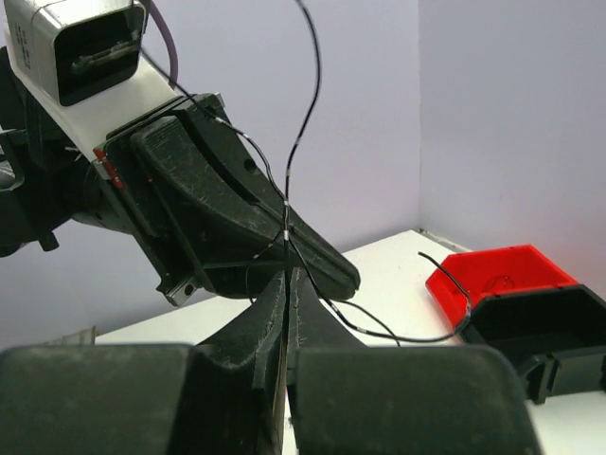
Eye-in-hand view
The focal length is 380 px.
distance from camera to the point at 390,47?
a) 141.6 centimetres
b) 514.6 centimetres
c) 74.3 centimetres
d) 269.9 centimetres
c)
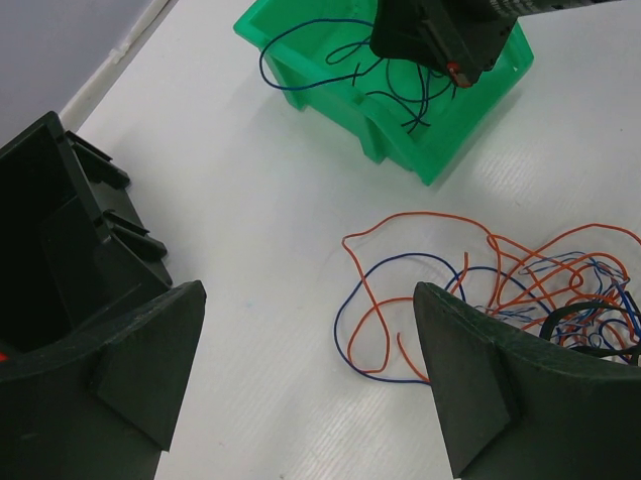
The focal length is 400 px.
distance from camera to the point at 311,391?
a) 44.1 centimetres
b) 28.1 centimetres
b)
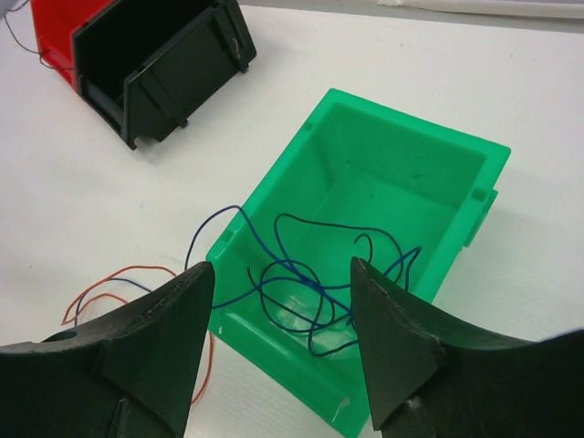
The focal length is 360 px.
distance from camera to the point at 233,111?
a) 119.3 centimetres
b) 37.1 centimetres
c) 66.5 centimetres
b)
